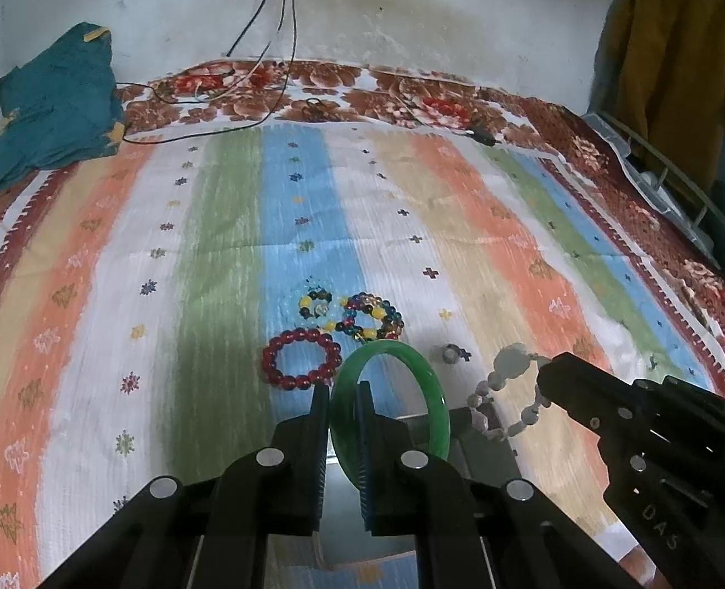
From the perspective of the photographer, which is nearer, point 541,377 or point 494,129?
point 541,377

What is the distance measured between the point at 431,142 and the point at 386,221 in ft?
1.182

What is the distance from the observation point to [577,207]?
685 millimetres

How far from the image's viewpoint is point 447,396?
1.005 feet

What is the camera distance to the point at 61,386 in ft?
0.742

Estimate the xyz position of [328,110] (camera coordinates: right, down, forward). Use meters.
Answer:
(-0.076, -0.446, 0.740)

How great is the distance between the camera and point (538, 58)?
0.883 meters

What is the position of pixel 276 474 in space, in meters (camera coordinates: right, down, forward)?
(-0.020, 0.042, 0.071)

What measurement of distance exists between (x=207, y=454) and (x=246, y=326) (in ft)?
0.437

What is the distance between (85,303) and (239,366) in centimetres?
21.1

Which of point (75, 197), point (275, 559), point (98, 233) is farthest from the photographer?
point (75, 197)

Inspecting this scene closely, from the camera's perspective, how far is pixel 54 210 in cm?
39.3

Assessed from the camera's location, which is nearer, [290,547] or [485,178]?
[290,547]

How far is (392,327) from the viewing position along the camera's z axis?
1.151 feet

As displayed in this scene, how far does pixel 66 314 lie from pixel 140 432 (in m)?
0.186

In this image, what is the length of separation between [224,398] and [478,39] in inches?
46.85

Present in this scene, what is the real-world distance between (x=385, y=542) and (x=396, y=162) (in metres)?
0.593

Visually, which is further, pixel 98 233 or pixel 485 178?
pixel 485 178

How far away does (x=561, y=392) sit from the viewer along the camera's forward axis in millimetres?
130

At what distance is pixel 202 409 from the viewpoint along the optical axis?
0.254 meters

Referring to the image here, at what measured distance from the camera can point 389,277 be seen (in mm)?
399

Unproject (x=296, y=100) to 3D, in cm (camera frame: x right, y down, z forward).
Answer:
(-15.7, -48.8, 74.7)

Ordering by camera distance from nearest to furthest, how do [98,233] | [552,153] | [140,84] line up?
[98,233] < [140,84] < [552,153]
